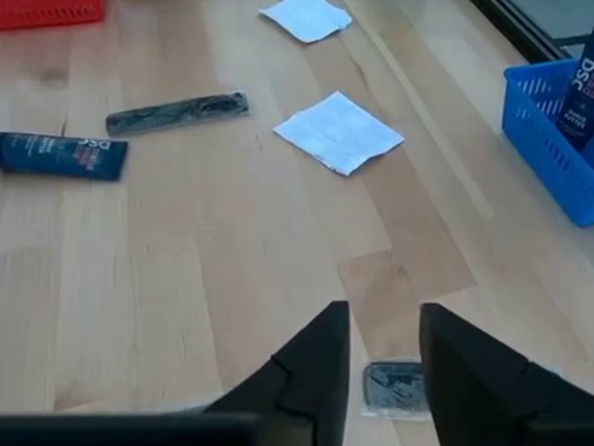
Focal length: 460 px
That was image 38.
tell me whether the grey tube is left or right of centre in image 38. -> right
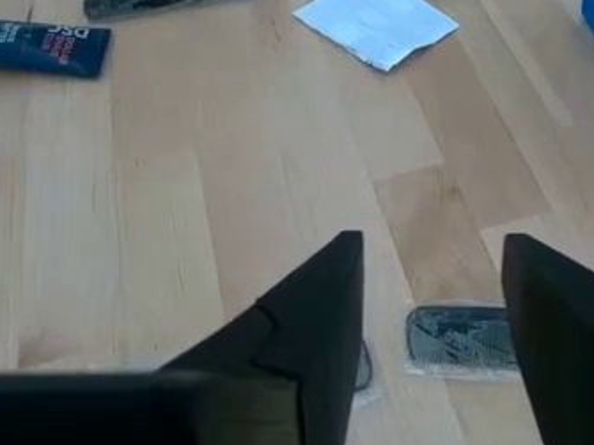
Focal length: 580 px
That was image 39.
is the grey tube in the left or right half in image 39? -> left
